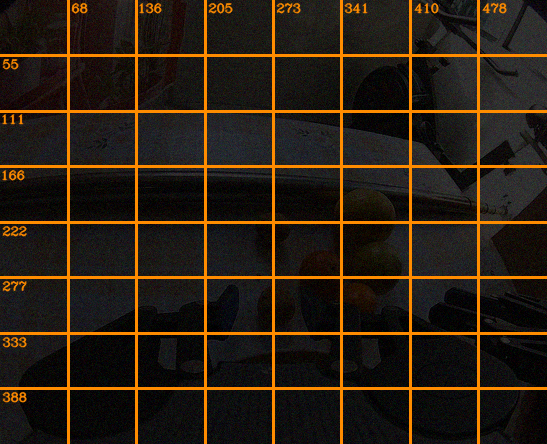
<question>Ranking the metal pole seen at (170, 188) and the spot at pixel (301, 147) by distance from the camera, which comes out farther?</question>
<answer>the spot at pixel (301, 147)</answer>
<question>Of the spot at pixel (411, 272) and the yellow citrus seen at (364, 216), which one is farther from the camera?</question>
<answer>the spot at pixel (411, 272)</answer>
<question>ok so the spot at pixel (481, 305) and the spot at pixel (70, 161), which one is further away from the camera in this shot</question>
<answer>the spot at pixel (70, 161)</answer>
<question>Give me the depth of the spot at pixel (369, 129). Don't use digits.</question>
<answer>one hundred fourteen centimetres</answer>
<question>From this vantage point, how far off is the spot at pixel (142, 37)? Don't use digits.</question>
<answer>fifty-nine centimetres</answer>
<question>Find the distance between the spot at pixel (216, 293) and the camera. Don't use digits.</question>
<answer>nineteen centimetres</answer>
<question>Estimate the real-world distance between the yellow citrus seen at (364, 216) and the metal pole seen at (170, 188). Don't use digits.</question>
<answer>seventeen centimetres</answer>
